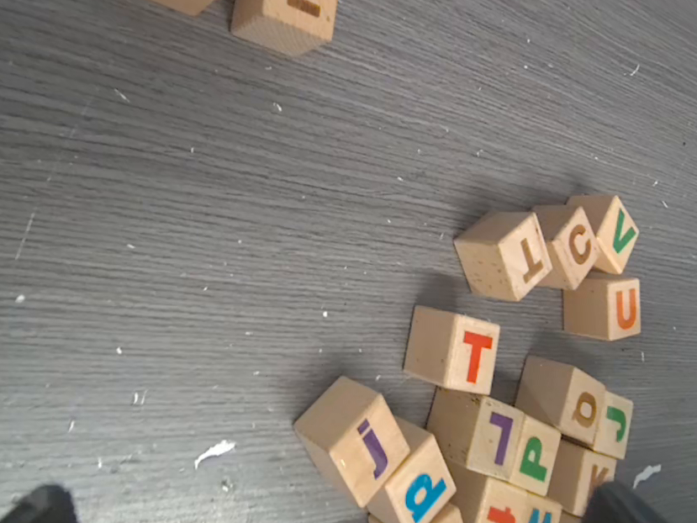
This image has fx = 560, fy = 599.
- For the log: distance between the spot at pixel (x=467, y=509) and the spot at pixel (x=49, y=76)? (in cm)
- Approximately 23.5 centimeters.
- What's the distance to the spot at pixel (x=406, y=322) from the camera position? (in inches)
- Approximately 10.7 inches.
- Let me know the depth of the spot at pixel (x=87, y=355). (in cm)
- Approximately 18.9 centimeters.
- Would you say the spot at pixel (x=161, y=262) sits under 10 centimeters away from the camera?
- No.
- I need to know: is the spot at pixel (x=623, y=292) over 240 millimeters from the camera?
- Yes.
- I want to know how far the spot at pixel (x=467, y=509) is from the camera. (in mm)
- Approximately 263 millimeters.
